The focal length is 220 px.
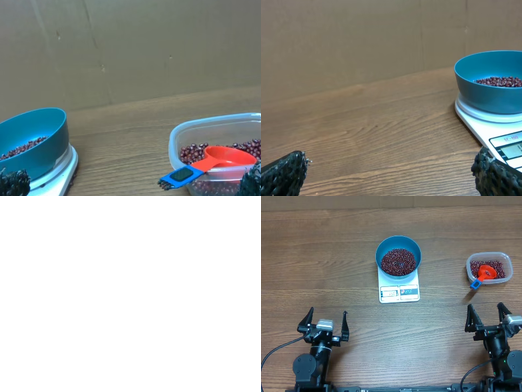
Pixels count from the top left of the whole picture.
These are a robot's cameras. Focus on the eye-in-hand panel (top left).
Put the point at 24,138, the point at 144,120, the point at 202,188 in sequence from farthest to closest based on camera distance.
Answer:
the point at 144,120 → the point at 24,138 → the point at 202,188

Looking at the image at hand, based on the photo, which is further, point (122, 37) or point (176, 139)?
point (122, 37)

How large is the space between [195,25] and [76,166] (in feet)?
1.412

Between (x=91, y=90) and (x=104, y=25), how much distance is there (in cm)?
19.3

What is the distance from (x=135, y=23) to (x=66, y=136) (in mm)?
341

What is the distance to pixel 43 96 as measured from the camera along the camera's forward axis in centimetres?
68.8

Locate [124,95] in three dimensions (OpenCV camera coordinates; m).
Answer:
(-0.016, -0.007, 0.646)

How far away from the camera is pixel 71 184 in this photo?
1.231ft

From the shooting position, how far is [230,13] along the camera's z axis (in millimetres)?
518

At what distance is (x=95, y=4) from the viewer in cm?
55.5

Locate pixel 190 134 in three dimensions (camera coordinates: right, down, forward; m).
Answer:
(0.096, 0.057, 0.338)

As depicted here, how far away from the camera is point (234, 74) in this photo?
0.576 metres

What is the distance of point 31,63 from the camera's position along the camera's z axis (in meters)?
0.647

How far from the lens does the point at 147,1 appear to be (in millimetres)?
535

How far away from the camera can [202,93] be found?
0.595 meters

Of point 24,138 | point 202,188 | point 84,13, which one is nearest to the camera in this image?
point 202,188

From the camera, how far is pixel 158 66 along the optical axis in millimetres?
597

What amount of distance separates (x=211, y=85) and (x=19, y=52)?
558 mm

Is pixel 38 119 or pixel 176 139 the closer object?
pixel 176 139

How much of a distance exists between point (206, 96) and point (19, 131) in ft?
1.480

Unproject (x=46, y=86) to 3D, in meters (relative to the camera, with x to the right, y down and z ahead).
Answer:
(-0.259, -0.036, 0.671)

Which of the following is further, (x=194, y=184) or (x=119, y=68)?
(x=119, y=68)

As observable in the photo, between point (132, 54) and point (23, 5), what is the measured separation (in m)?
0.316
